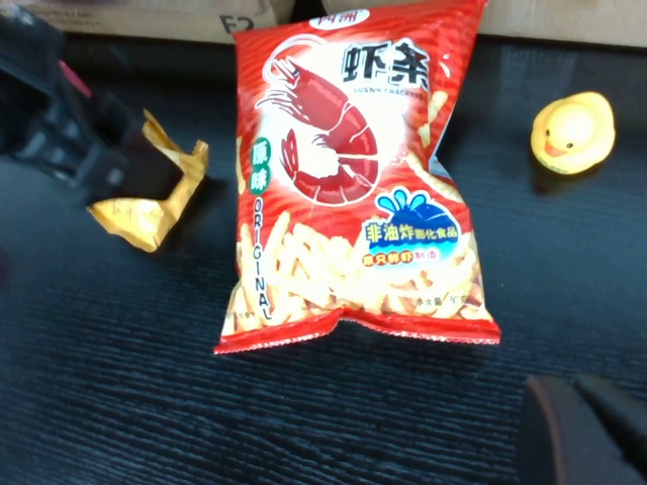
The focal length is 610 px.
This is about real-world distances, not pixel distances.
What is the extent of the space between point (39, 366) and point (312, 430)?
184mm

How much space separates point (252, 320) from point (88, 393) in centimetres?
12.3

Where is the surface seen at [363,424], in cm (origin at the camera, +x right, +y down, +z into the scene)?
(2.5, 9.6, 35.3)

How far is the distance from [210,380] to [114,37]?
291mm

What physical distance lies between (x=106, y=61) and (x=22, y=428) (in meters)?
0.279

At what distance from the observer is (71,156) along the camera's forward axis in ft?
0.929

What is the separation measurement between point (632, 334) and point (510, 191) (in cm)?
11.1

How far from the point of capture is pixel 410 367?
14.19 inches

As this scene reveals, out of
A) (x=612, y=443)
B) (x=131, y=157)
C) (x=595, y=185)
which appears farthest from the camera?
(x=595, y=185)

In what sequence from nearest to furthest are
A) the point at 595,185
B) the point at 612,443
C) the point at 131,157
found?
the point at 612,443, the point at 131,157, the point at 595,185

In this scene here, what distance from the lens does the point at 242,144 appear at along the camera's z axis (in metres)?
0.380

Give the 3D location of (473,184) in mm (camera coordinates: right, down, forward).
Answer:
(99, -47, 397)

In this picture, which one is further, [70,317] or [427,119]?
[70,317]

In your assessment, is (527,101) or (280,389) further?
(527,101)

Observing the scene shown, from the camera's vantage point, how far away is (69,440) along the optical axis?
0.378 meters

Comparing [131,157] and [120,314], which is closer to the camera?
[131,157]

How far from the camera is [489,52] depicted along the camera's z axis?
1.421 feet

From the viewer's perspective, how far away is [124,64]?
479mm

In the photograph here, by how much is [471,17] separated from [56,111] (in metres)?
0.243

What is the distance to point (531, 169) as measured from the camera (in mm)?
395

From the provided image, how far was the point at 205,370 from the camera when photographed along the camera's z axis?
379 millimetres

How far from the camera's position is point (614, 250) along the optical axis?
14.52 inches

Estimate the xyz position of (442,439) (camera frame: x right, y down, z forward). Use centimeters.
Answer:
(6.8, 10.2, 34.4)
